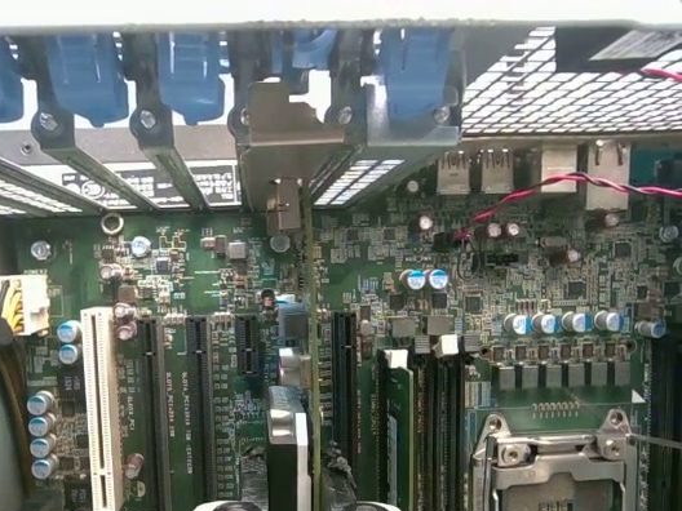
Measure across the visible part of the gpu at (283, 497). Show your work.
True size ≈ 1.2 cm
Edge pixels: (267, 498), (310, 497)
Size in the image = √((310 - 267)² + (498 - 497)²) = 43 px
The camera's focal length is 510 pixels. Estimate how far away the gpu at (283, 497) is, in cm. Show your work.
Distance = focal length × true size / size in the image = 510 × 1.2 / 43 = 14.2 cm
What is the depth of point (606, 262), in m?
0.221
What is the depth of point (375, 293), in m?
0.218
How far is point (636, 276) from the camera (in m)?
0.222
